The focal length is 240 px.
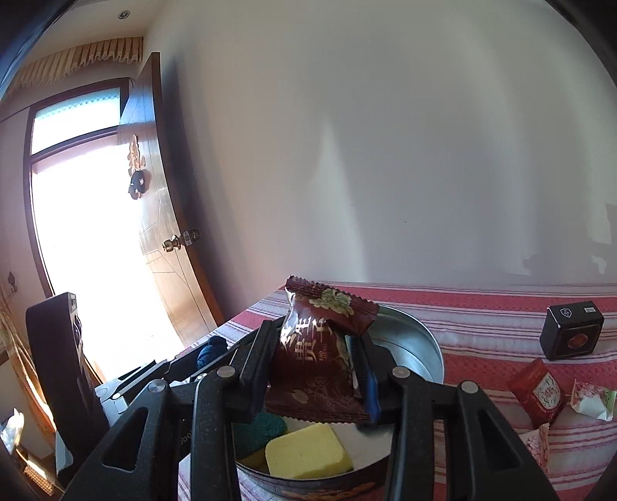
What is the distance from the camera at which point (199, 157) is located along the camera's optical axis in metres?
0.826

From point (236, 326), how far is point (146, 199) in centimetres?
94.0

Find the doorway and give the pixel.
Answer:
(89, 239)

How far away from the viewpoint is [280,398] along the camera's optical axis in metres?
0.091

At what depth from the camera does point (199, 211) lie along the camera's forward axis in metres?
0.965

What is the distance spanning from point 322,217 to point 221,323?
2.345 feet

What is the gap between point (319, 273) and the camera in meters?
0.671

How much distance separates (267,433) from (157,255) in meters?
1.237

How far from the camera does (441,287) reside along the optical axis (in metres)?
0.434

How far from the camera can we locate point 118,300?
119.5cm

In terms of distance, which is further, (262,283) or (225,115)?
(262,283)

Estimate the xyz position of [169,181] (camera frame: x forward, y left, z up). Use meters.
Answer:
(0.806, 0.569, 0.339)

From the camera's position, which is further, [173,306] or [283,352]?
[173,306]

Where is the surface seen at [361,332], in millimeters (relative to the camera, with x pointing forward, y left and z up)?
(101, -23, -30)

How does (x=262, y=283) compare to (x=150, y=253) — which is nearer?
(x=262, y=283)

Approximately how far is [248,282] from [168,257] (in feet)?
1.554

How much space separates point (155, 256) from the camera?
1.133 metres

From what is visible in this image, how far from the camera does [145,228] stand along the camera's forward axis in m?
1.097
